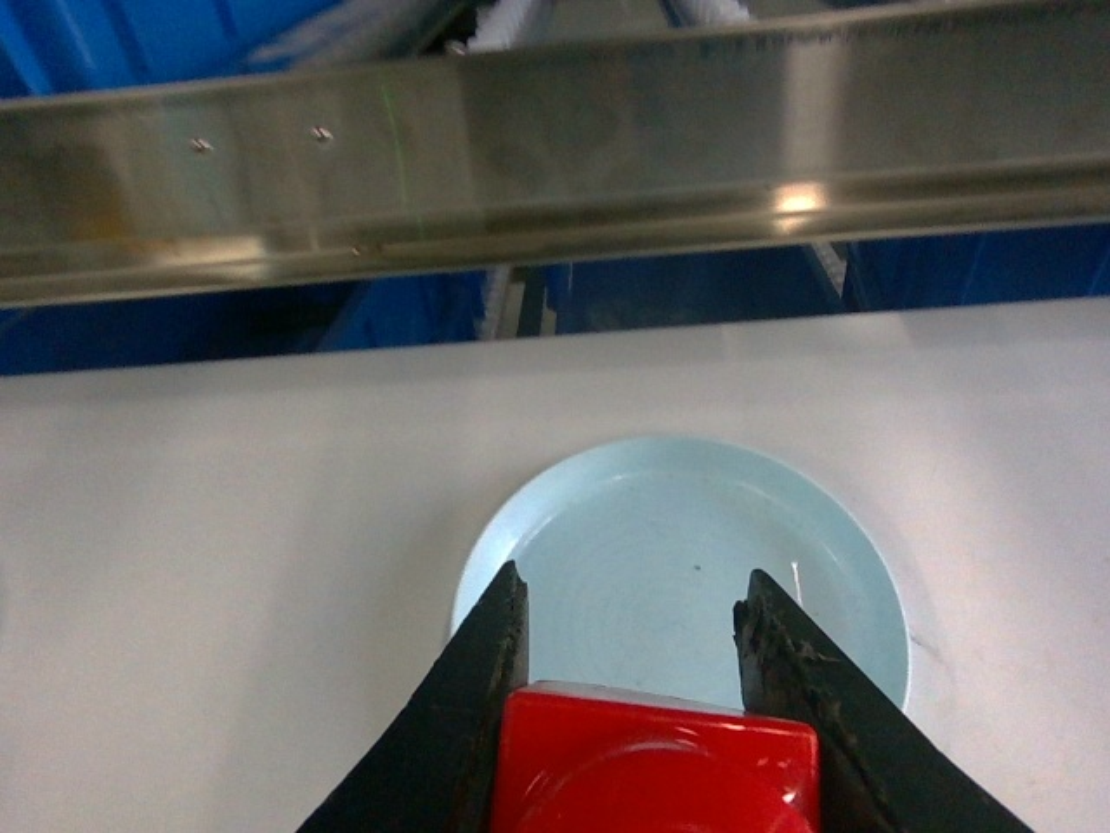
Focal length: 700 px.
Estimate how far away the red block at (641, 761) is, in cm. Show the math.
Actual span ~ 3.2 cm
Edge pixels: (500, 761), (819, 761)
Span in pixels = 819 - 500 = 319 px
Depth = focal length * actual span / span in pixels = 700 * 3.2 / 319 = 7.0 cm
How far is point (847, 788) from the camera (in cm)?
6.7
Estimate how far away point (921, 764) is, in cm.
6.5
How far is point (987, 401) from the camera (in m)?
0.371
